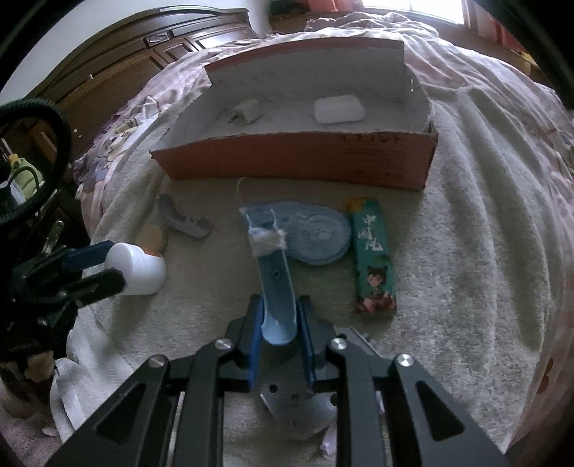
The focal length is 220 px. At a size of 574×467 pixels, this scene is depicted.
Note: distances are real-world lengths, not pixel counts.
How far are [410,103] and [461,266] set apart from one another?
0.627ft

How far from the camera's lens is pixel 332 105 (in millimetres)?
195

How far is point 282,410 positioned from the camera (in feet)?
0.293

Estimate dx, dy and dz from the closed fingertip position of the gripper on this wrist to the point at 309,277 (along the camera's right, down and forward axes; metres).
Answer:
(0.019, -0.016, 0.007)

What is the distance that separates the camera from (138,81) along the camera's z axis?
66.8 centimetres

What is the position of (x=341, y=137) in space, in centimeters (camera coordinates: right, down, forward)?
(4.1, -7.0, 12.5)

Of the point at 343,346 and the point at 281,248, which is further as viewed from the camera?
the point at 281,248

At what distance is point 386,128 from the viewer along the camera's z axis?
0.182 m

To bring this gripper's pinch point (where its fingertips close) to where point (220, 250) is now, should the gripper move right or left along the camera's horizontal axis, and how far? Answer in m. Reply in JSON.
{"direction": "left", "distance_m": 0.046}

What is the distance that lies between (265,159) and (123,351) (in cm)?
20.8

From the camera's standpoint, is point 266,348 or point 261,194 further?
point 261,194

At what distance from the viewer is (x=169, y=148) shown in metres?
0.188

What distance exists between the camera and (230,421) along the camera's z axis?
0.312ft

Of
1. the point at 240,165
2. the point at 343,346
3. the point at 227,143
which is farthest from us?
the point at 240,165

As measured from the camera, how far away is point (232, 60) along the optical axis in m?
0.221

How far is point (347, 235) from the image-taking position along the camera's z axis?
129mm

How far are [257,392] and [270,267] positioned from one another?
74 millimetres

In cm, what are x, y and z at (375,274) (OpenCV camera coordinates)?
(5.5, 1.6, 11.4)

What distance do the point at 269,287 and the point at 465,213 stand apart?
148 mm

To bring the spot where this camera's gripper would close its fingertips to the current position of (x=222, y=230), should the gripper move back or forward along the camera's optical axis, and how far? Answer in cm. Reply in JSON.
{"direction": "forward", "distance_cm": 4.7}

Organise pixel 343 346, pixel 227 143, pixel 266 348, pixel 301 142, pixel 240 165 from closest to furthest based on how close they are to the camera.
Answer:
pixel 343 346, pixel 266 348, pixel 301 142, pixel 227 143, pixel 240 165

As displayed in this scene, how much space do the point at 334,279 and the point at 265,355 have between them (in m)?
0.062

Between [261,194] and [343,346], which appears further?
[261,194]

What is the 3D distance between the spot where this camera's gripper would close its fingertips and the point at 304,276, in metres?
0.025

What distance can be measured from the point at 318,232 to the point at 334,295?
0.131 ft

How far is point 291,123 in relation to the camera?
8.91 inches

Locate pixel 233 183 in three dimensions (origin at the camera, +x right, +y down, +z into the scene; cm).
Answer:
(-4.3, -6.0, 20.1)
